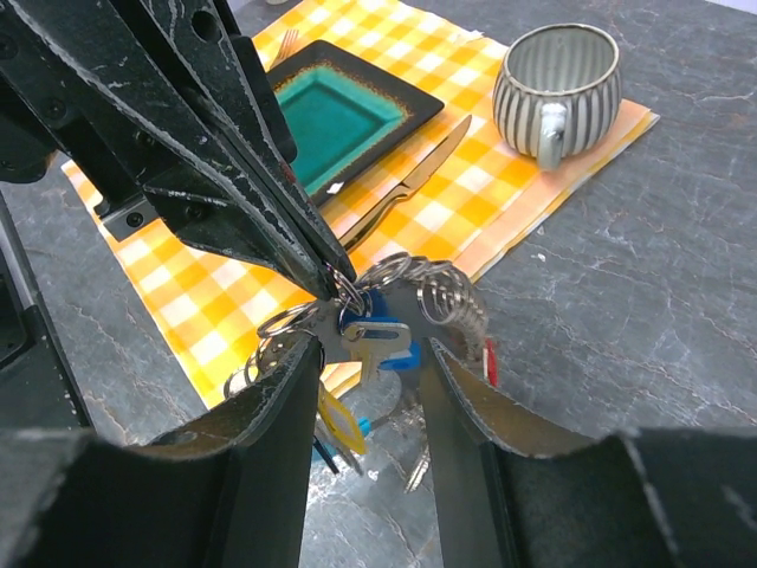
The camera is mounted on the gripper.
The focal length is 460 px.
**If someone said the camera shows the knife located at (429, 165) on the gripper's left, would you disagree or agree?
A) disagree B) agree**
A) disagree

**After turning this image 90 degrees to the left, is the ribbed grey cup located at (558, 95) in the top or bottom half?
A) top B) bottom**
A) top

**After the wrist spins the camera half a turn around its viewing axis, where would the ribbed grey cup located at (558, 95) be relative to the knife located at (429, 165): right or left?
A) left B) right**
A) left

